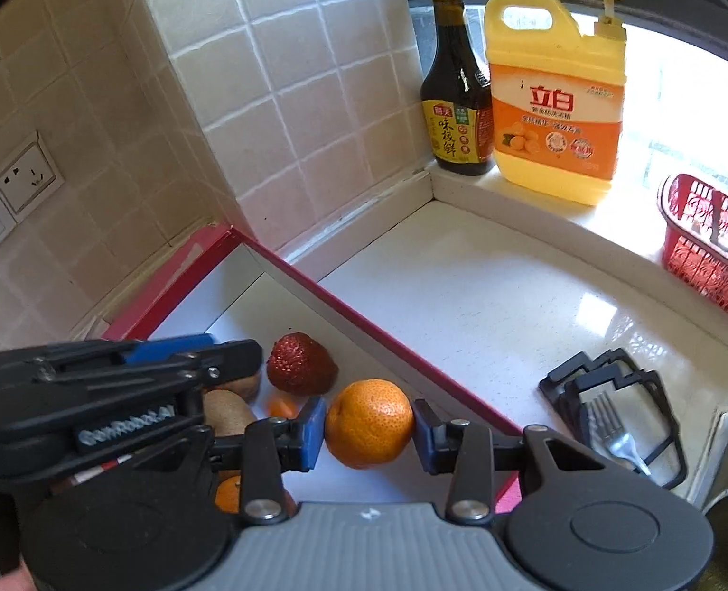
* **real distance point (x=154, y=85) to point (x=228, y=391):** 314 millimetres
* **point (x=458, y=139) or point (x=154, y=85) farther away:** point (x=458, y=139)
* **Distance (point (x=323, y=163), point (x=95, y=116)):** 297 millimetres
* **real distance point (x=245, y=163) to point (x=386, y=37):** 202 millimetres
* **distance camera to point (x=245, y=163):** 289 millimetres
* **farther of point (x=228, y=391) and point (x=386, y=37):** point (x=386, y=37)
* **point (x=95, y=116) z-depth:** 296 millimetres
